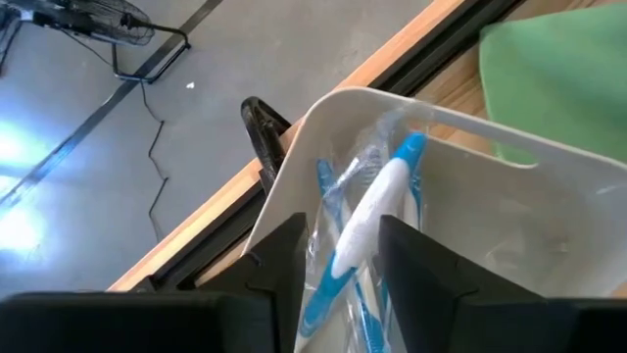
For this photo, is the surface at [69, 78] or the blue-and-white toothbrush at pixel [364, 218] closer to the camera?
The blue-and-white toothbrush at pixel [364, 218].

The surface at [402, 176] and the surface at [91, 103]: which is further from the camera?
The surface at [91, 103].

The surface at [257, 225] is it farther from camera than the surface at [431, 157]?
Nope.

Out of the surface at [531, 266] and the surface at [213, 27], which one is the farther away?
The surface at [213, 27].

